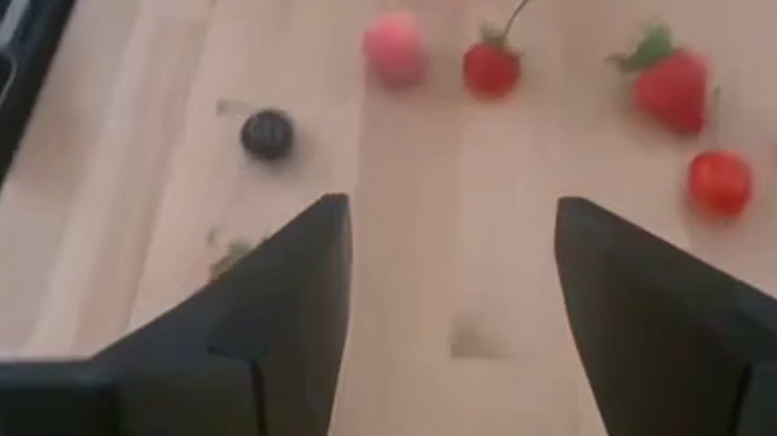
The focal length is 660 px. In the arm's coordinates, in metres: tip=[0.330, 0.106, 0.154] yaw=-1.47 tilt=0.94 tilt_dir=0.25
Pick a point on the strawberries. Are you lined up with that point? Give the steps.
Strawberries: at (493, 65)
Where the gripper would land if lowered straight down: (514, 403)
Error right in the picture ≈ 0.003 m
Error up in the picture ≈ 0.142 m
Picture right, in the arm's axes = (cos(yaw), sin(yaw)) = (cos(-1.47), sin(-1.47)) = (0.101, -0.995)
Picture up, in the arm's axes = (-sin(yaw), cos(yaw)) = (0.995, 0.101)
Move = error right × picture right + error up × picture up = 0.003 × (0.101, -0.995) + 0.142 × (0.995, 0.101) = (0.142, 0.011) m
Goal = tip + move = (0.330, 0.106) + (0.142, 0.011) = (0.472, 0.117) m
Distance to move = √(0.142² + 0.011²) = 0.142 m
Lined up (within 0.02 m)? 0.142 ≥ 0.02, so no
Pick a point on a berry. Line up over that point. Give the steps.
Berry: at (268, 134)
Where the gripper would land if lowered straight down: (514, 403)
Error right in the picture ≈ -0.101 m
Error up in the picture ≈ 0.115 m
Picture right, in the arm's axes = (cos(yaw), sin(yaw)) = (cos(-1.47), sin(-1.47)) = (0.101, -0.995)
Picture up, in the arm's axes = (-sin(yaw), cos(yaw)) = (0.995, 0.101)
Move = error right × picture right + error up × picture up = -0.101 × (0.101, -0.995) + 0.115 × (0.995, 0.101) = (0.104, 0.112) m
Goal = tip + move = (0.330, 0.106) + (0.104, 0.112) = (0.434, 0.218) m
Distance to move = √(0.104² + 0.112²) = 0.153 m
Already lined up (within 0.02 m)? 0.153 ≥ 0.02, so no
